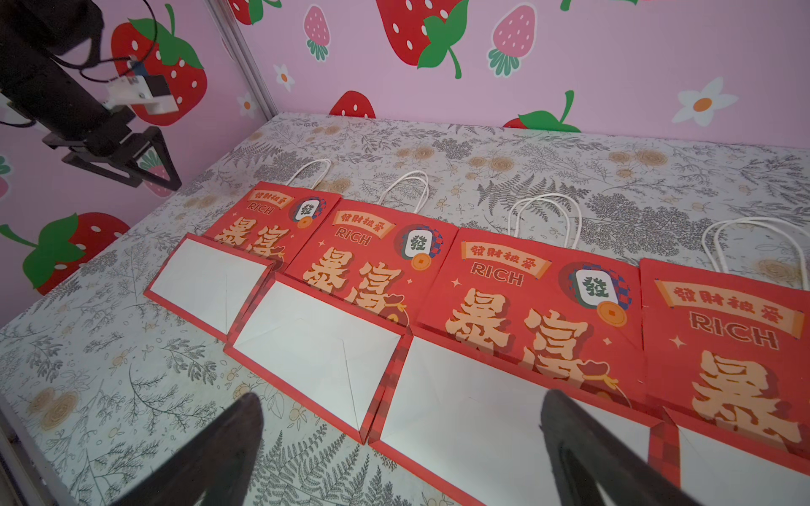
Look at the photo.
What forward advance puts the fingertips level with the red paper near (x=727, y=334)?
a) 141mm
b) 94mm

a

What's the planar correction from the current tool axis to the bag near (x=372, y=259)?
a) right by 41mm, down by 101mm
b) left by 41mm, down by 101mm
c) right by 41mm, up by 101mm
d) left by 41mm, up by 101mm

b

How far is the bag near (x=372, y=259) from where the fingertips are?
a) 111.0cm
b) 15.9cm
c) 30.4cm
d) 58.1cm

c

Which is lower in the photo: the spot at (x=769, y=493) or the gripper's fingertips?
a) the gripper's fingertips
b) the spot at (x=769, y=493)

b

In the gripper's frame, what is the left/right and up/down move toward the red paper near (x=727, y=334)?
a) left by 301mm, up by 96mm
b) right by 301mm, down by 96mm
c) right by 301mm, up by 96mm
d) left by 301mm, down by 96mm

b

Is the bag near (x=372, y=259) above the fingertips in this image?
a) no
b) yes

b

